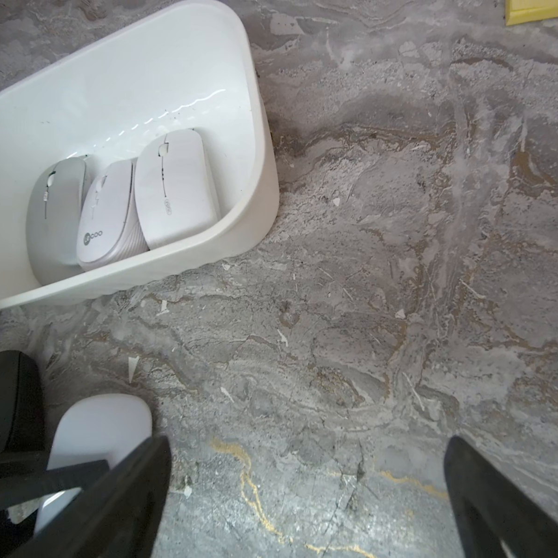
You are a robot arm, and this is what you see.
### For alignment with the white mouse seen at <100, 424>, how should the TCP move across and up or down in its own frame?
You'd move 5.8 in to the left and 3.9 in down.

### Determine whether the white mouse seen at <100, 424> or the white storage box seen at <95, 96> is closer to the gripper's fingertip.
The white mouse.

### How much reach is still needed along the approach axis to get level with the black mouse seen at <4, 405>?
Estimated 4.2 in.

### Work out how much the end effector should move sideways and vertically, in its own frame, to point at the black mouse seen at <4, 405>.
To line the gripper up with the black mouse seen at <4, 405> in its own frame, it should move 9.1 in to the left and 4.0 in down.

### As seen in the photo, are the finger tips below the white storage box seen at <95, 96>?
Yes.

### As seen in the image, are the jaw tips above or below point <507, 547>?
In the image, the jaw tips are above point <507, 547>.

